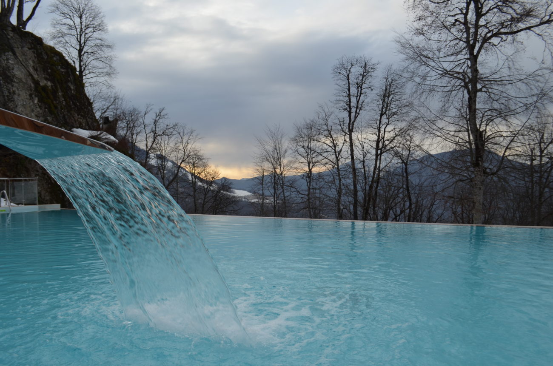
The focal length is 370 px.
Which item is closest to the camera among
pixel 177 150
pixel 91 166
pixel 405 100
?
pixel 91 166

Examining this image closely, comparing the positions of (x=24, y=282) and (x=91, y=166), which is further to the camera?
(x=24, y=282)

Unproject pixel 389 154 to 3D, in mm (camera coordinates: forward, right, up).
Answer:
(18438, 5640, 1418)

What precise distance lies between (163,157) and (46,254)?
2196 centimetres

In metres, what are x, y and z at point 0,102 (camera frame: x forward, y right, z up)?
(15.12, -11.28, 3.28)

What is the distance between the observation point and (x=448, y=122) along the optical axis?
37.6ft

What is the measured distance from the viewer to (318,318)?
9.81 feet

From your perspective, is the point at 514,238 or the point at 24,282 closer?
the point at 24,282

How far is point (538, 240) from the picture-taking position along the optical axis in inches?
294

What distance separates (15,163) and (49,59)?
578cm

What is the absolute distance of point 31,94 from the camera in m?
16.3

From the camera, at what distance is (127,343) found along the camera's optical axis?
2523 mm

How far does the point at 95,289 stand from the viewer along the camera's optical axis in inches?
148

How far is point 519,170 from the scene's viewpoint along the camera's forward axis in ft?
40.8

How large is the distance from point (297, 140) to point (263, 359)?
18943 millimetres

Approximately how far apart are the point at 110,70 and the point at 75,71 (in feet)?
11.6

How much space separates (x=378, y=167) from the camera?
18.1m

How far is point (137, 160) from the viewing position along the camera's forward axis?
79.1 ft

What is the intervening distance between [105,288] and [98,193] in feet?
3.73

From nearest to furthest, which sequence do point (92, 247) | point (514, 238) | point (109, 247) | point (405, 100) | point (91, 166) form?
point (91, 166)
point (109, 247)
point (92, 247)
point (514, 238)
point (405, 100)

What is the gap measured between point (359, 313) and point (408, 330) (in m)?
0.44

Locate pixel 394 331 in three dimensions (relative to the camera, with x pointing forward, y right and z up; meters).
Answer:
(2.74, 0.87, -1.10)

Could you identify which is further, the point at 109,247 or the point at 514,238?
the point at 514,238
